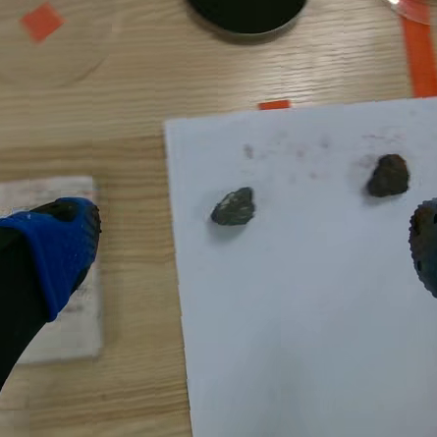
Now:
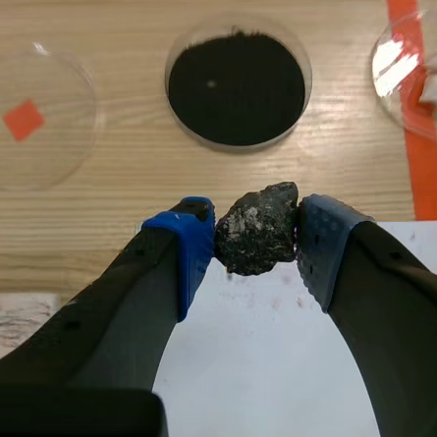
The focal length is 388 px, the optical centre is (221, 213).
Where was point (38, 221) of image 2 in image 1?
[66, 115]
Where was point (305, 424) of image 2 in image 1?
[323, 278]
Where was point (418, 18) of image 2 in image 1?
out of view
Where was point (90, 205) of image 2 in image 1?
[114, 98]
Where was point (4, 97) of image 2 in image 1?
[20, 1]
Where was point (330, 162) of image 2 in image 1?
[333, 49]
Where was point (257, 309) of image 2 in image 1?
[275, 182]
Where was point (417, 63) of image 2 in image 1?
out of view
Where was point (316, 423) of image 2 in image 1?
[333, 277]
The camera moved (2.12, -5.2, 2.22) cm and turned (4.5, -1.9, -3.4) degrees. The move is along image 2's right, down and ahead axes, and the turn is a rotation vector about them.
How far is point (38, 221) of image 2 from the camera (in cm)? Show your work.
Same point in image 1: (66, 115)
Lens distortion: small
With the camera's turn undone = (66, 115) rotated by (-4.5, 1.9, 3.4) degrees = (88, 140)
Shift in y = 140 − 221 = -81 px
Pixels from centre = 140 − 213 = -73 px
Depth = (focal length × move down − pixels from centre × move ahead) ÷ shift = (388 × (-5.2) − (-73) × 2.22) ÷ (-81) = (-2017.6 − (-162.06)) ÷ (-81) = -1855.54 ÷ (-81) = 22.9 cm
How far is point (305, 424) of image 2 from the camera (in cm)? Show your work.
Same point in image 1: (323, 278)
Lens distortion: small
With the camera's turn undone = (323, 278) rotated by (-4.5, 1.9, 3.4) degrees = (334, 317)
Shift in y = 317 − 424 = -107 px
Pixels from centre = 317 − 213 = 104 px
Depth = (focal length × move down − pixels from centre × move ahead) ÷ shift = (388 × (-5.2) − 104 × 2.22) ÷ (-107) = (-2017.6 − 230.88) ÷ (-107) = -2248.48 ÷ (-107) = 21.0 cm
